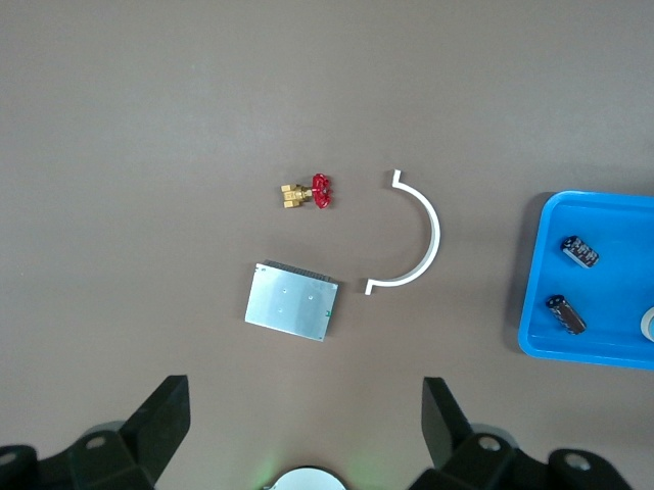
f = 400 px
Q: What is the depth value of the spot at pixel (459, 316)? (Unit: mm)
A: It's about 645 mm away.
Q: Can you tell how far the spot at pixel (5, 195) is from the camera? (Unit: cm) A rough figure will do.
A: Looks like 65 cm.
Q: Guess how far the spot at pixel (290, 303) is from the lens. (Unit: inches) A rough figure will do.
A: Depth: 24 in.
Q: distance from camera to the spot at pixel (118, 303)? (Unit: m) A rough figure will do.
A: 0.68 m or so.
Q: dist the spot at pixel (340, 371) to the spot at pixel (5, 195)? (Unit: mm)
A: Around 631 mm.
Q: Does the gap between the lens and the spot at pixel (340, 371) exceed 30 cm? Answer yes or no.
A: Yes
